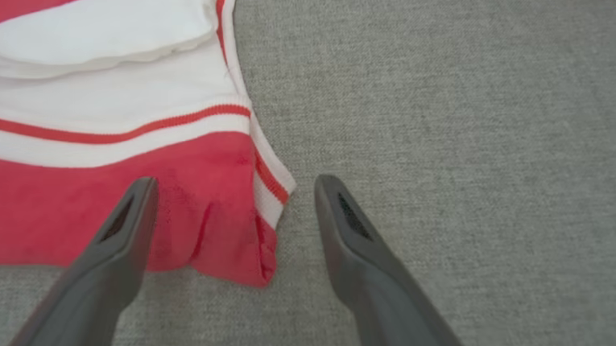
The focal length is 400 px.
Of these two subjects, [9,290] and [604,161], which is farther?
[604,161]

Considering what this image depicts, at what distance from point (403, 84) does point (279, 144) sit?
0.052 m

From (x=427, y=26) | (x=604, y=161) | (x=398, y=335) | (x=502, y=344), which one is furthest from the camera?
(x=427, y=26)

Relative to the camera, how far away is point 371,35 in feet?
0.537

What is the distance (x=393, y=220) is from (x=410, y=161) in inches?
0.87

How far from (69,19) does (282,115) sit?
0.099m

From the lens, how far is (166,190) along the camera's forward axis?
0.120 m

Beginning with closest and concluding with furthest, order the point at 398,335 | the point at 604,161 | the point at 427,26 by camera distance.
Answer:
the point at 398,335 → the point at 604,161 → the point at 427,26

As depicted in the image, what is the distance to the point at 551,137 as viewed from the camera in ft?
0.469

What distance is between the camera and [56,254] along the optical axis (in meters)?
0.116

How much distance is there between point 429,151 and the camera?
138mm

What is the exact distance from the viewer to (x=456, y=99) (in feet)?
0.490

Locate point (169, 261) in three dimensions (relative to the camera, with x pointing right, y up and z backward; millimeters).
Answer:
(-43, -27, -117)

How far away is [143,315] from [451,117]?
120mm

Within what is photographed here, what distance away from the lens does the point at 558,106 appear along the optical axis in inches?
5.89

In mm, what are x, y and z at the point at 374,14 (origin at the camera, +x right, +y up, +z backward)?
(27, 66, -170)

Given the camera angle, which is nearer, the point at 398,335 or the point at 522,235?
the point at 398,335

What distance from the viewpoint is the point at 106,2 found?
0.158m

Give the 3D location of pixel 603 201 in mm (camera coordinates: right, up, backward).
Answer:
(90, -9, -132)

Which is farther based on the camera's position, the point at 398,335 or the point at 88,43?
the point at 88,43

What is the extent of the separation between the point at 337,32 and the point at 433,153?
0.210ft

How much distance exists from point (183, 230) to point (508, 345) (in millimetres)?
95

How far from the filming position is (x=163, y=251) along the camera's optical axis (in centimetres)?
11.6
